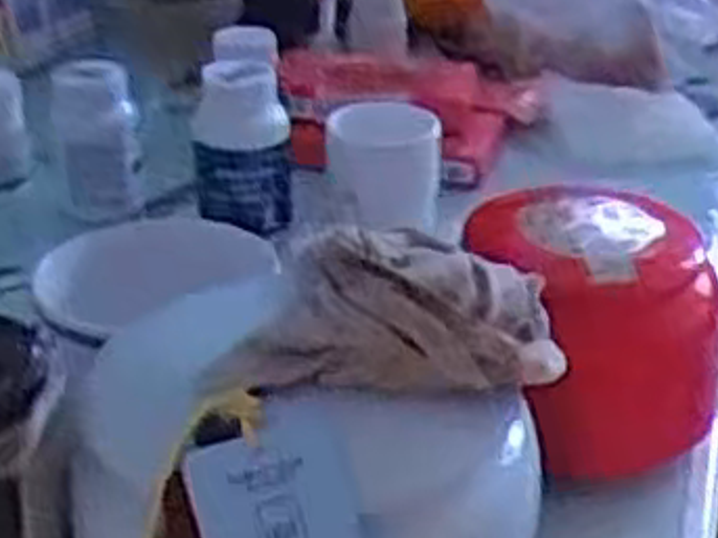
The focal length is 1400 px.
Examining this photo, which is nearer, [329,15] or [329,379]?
[329,379]

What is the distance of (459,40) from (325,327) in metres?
0.567

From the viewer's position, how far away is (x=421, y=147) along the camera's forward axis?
773 millimetres

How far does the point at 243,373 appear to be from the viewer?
50.0cm

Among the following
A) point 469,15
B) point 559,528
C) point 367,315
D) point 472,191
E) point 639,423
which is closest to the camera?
point 367,315

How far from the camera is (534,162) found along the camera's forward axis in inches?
35.47

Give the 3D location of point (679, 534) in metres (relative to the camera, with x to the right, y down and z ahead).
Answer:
(0.140, 0.117, 0.601)

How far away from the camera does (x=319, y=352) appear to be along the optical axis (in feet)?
1.623

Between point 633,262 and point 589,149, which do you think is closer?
point 633,262

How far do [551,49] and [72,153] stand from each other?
0.332 m

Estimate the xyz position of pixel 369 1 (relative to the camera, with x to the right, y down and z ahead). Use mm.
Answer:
(8, -190, 1008)

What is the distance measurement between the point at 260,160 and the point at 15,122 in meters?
0.167

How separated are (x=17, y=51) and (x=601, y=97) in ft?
1.262

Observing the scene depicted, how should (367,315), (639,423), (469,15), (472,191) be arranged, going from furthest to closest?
(469,15)
(472,191)
(639,423)
(367,315)

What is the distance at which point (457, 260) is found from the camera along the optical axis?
50.3 cm

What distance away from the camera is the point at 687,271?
2.046 ft

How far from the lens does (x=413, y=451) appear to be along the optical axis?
0.492 meters

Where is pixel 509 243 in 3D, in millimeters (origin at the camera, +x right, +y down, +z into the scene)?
(67, -11, 623)

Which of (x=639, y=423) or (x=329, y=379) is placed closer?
(x=329, y=379)

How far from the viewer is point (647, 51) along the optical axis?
97.5 cm

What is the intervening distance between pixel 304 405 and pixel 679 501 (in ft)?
0.693

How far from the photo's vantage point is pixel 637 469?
631mm

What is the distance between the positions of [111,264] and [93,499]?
0.584 feet
